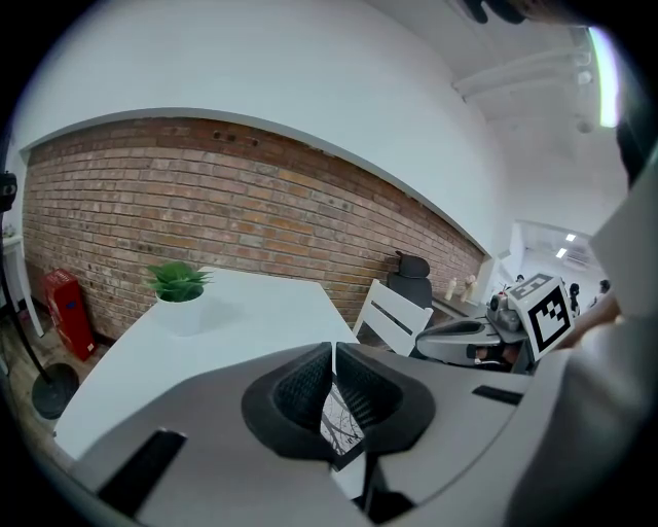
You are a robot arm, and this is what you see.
the depth at the point at [364, 252]?
Answer: 0.953 m
For this image, determine the depth of the point at [257, 251].
Answer: 0.721 m
Can you see whether the point at [323, 218] or the point at [468, 285] is farther from the camera?
Answer: The point at [468, 285]
Distance of the point at [228, 173] from the lens?
Answer: 0.575 m
Please report the distance between the lens and the point at [346, 278].
Answer: 0.955 m
Determine whether the point at [297, 133] is located at a distance greater than 1.2 m from the camera.
Answer: No
Distance from the point at [228, 173] to the point at [323, 218]?
Answer: 0.514 m
